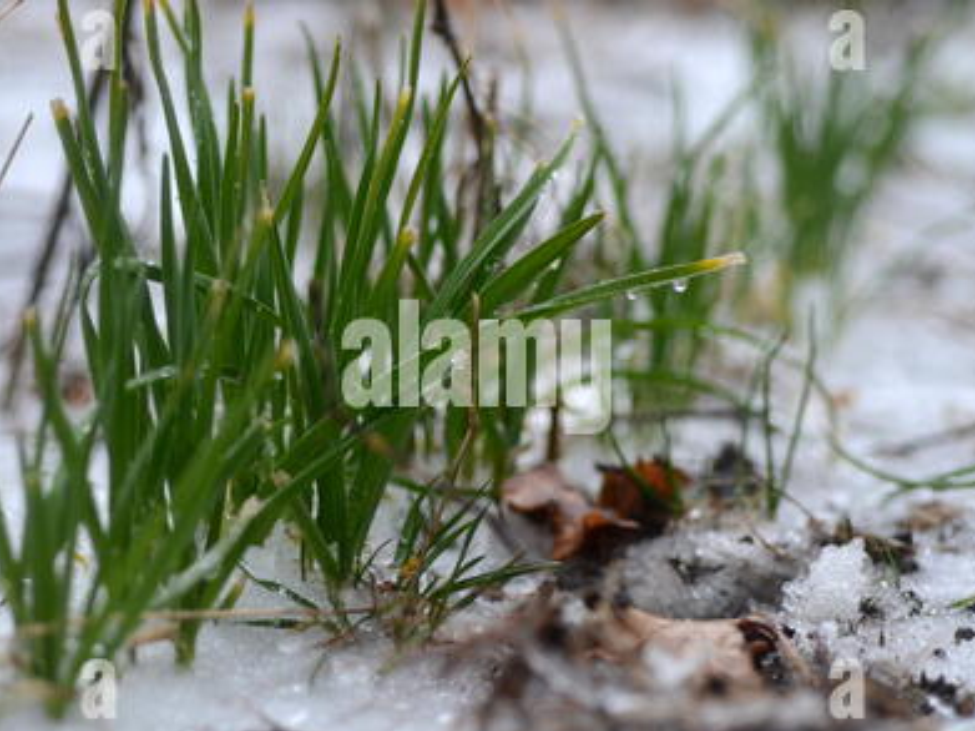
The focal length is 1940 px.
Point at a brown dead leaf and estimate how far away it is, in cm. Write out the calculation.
Pixel: (706, 647)
Edge pixels: (599, 629), (806, 667)
Apparent span = √((806 − 599)² + (667 − 629)²) = 210 px
True span ≈ 5.0 cm
Depth = focal length × true span / apparent span = 1940 × 5.0 / 210 = 46.2 cm
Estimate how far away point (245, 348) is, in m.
0.47
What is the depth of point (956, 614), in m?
0.49
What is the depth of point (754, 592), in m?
0.52
